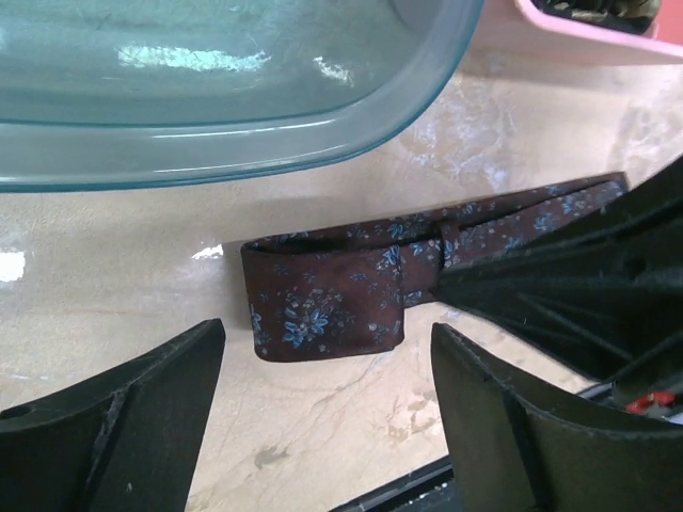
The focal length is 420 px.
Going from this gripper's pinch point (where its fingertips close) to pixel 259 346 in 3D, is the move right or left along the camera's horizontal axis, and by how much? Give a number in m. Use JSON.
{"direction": "left", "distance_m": 0.034}

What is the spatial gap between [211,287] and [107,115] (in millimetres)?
89

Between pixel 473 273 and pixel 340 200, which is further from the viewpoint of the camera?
pixel 340 200

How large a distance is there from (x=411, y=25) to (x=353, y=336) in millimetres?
162

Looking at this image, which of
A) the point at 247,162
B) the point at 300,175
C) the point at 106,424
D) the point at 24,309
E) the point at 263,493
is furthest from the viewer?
the point at 263,493

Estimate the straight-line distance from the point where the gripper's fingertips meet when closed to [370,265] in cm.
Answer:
5.0

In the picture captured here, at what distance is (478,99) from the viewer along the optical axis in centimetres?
26.1

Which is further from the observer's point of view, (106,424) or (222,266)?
(222,266)

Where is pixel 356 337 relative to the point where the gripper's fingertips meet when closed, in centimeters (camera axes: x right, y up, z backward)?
(1.2, -1.2, -4.6)

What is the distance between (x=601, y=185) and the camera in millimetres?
342

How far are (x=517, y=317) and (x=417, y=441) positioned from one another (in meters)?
0.19

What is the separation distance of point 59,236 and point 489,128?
24.8cm

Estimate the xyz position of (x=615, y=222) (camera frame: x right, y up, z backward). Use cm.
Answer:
(9.7, 1.4, -15.0)

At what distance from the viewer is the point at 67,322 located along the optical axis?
0.591 ft

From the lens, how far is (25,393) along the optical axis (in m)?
0.18

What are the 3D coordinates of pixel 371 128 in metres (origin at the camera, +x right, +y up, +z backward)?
(0.008, 0.044, -0.139)

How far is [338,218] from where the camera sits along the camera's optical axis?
0.23 m

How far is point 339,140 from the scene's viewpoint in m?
0.13

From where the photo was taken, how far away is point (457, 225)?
263mm

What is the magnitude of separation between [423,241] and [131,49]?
0.584 ft

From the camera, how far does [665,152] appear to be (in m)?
0.40

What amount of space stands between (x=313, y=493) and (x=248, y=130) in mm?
265

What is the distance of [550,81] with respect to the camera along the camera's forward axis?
0.29 meters

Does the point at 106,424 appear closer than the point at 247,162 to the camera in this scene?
Yes

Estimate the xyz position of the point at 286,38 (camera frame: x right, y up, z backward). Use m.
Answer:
(-0.029, 0.102, -0.192)

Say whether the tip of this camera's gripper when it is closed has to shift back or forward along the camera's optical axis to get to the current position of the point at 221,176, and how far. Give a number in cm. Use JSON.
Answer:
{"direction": "back", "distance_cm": 3.1}

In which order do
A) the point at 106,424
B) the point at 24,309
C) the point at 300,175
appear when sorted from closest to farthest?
1. the point at 106,424
2. the point at 24,309
3. the point at 300,175
